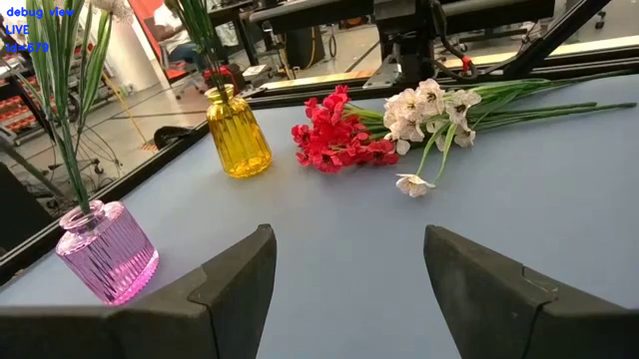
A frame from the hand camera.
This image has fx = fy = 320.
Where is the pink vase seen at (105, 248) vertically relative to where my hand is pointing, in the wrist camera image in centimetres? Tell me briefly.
8.7cm down.
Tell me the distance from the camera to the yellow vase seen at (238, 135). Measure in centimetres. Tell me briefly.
Roughly 39.6cm.
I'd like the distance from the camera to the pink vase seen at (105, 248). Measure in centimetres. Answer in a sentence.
The depth is 26.5cm.
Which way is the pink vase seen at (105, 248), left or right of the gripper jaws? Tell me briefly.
Hmm, left.
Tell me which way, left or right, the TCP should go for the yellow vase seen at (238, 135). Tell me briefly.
Going by the photo, left.
